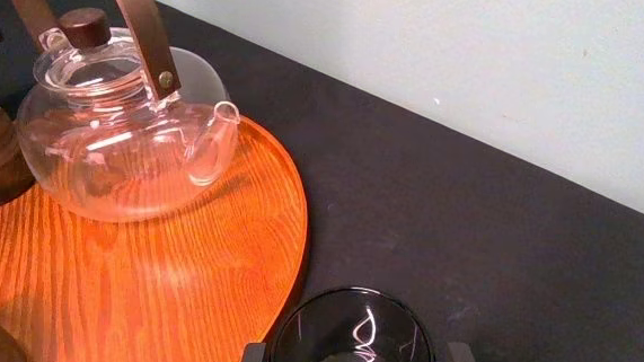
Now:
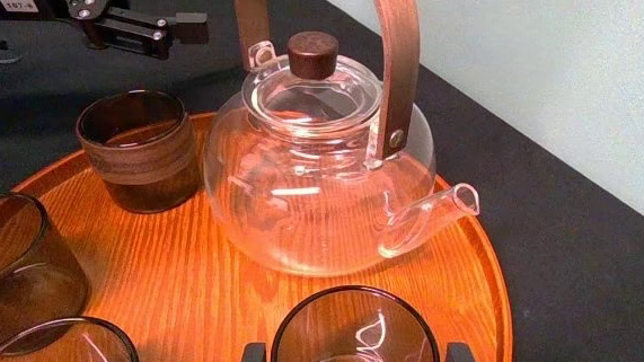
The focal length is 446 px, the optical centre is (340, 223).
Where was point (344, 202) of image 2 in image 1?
[147, 145]
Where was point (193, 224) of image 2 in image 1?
[34, 208]
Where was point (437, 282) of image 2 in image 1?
[255, 201]
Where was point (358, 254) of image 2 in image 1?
[175, 188]
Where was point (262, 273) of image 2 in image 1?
[102, 228]
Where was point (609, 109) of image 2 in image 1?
[378, 38]
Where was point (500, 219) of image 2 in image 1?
[309, 144]
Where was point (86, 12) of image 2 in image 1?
out of view
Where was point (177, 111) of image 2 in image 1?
out of view
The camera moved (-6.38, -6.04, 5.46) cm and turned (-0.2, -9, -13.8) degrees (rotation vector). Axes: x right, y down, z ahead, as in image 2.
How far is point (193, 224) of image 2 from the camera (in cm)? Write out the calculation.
Same point in image 1: (34, 208)
Lens distortion: small
Without the rotation = (34, 208) rotated by (0.2, 9, 13.8) degrees = (138, 149)
Disparity in y = 149 - 224 = -75 px
Pixels from centre = 149 - 223 = -74 px
Depth = (focal length · move down - pixels from centre · move ahead) / disparity = (446 · (-6.04) - (-74) · 5.46) / (-75) = (-2693.84 - (-404.04)) / (-75) = -2289.8 / (-75) = 30.5 cm
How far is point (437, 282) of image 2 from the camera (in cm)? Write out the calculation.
Same point in image 1: (255, 201)
Lens distortion: small
Without the rotation = (255, 201) rotated by (0.2, 9, 13.8) degrees = (333, 189)
Disparity in x = 333 - 437 = -104 px
Pixels from centre = 333 - 340 = -7 px
Depth = (focal length · move right - pixels from centre · move ahead) / disparity = (446 · (-6.38) - (-7) · 5.46) / (-104) = (-2845.48 - (-38.22)) / (-104) = -2807.26 / (-104) = 27.0 cm
